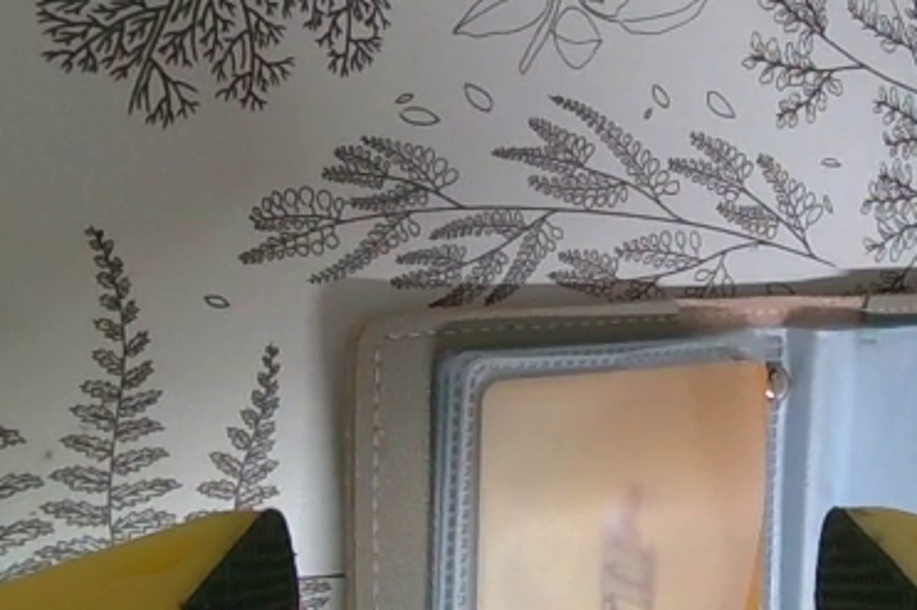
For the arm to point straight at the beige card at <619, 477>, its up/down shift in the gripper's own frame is 0.033 m down.
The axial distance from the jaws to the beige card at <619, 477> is 0.047 m.
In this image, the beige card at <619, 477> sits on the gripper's right.
